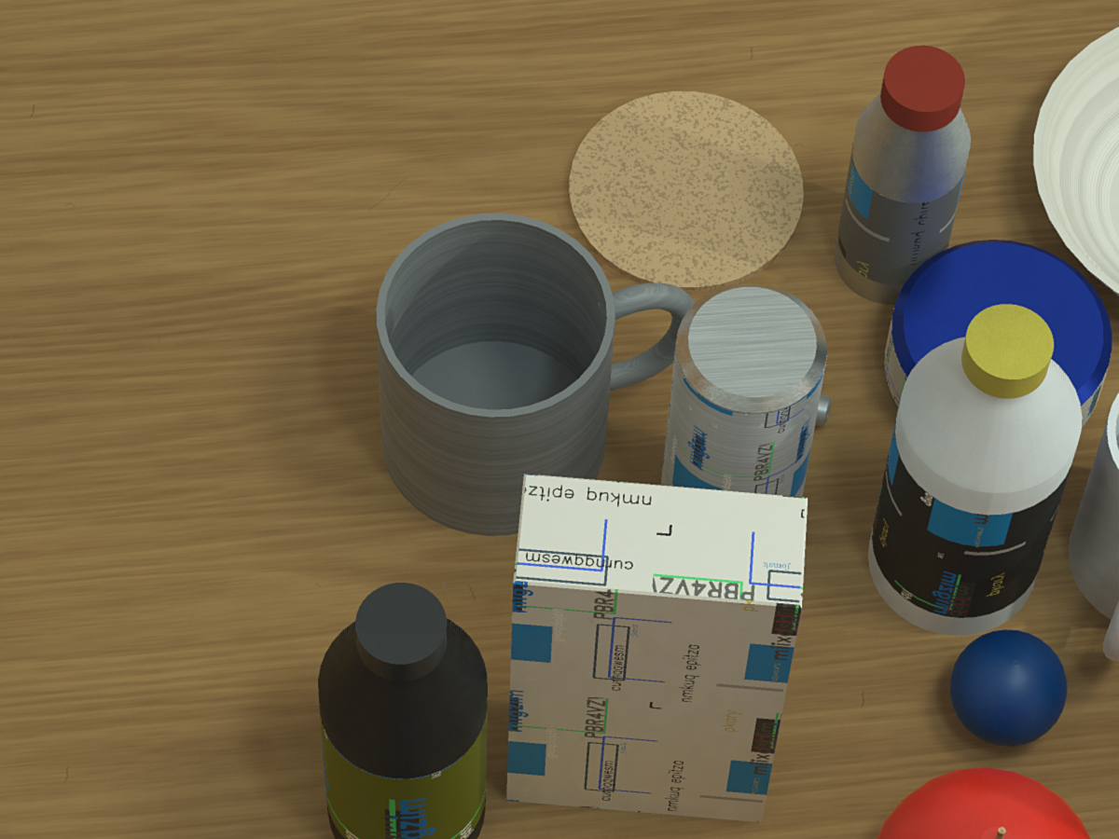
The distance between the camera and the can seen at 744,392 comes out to 1.23m.
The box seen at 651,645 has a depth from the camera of 1.18m.
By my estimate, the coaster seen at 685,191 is 1.43m from the camera.
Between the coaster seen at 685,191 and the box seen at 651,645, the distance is 0.30m.
